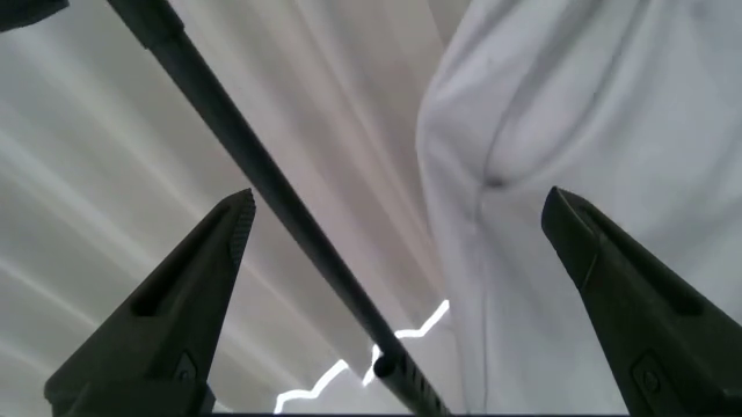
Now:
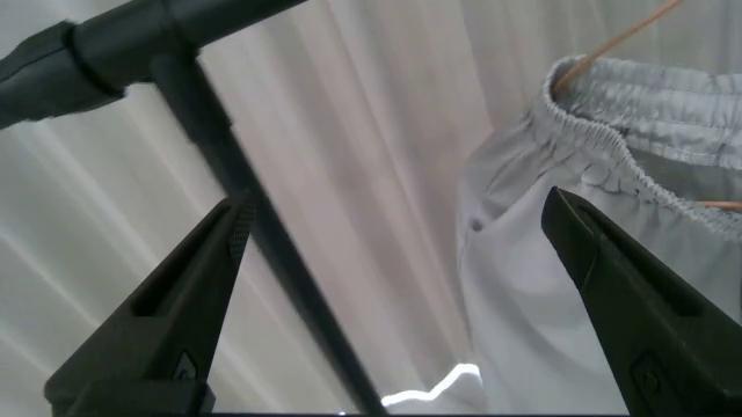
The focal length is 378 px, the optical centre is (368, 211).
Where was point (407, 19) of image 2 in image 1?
out of view
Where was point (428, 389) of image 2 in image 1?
[417, 327]
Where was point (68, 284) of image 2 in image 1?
[39, 276]
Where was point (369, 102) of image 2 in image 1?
[317, 46]
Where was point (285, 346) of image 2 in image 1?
[274, 304]
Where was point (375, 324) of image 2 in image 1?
[357, 270]
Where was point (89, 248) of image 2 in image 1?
[53, 236]
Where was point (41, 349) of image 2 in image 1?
[24, 346]
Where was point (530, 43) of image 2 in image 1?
out of view
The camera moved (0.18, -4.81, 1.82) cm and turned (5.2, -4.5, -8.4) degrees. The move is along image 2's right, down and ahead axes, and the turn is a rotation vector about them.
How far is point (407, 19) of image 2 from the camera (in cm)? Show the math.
Match in image 1: out of view, so can't triangulate
Depth: about 71.1 cm
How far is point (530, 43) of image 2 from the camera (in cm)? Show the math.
Match in image 1: out of view, so can't triangulate
Depth: about 76.6 cm
